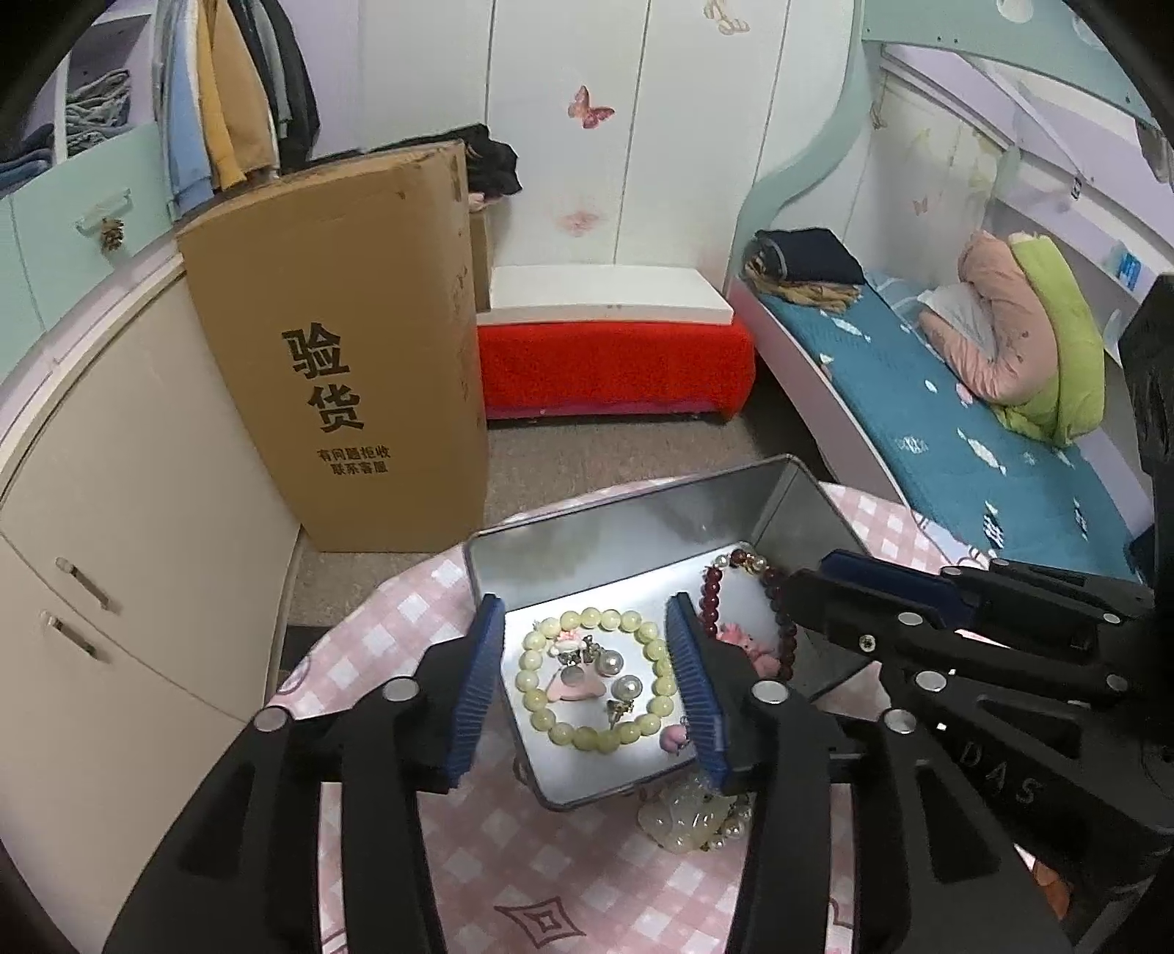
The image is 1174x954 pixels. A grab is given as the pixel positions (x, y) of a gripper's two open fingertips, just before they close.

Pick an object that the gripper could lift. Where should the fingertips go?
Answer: [[575, 848], [599, 751]]

